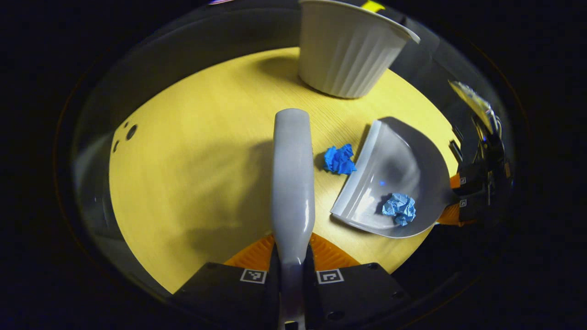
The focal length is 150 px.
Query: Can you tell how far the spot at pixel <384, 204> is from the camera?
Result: roughly 179 mm
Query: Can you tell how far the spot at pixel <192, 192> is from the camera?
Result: roughly 170 mm
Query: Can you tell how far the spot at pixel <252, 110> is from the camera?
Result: roughly 230 mm
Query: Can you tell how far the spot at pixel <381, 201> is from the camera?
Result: roughly 185 mm
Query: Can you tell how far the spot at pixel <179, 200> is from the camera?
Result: roughly 163 mm
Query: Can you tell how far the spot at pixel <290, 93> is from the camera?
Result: roughly 252 mm
